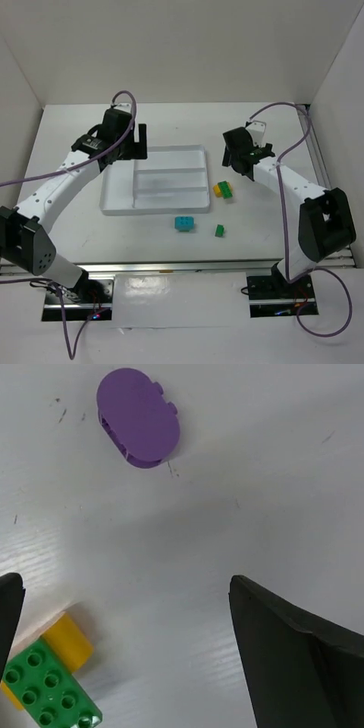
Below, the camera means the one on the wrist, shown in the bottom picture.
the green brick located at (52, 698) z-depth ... 21 cm
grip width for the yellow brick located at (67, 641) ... 3 cm
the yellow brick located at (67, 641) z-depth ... 23 cm
